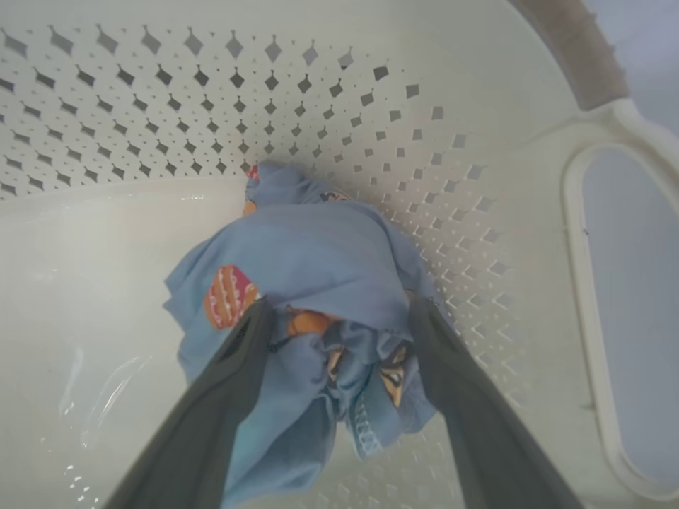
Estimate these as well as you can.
| the surface at (126, 235) camera range | 160 millimeters |
| line length the surface at (116, 223) to the surface at (117, 247) | 11 millimeters |
| Euclidean the surface at (126, 235)–the surface at (20, 225) | 42 millimeters |
| 3D distance between the surface at (8, 317) and the surface at (6, 216) | 45 millimeters |
| distance camera to the surface at (116, 223) | 159 millimeters |
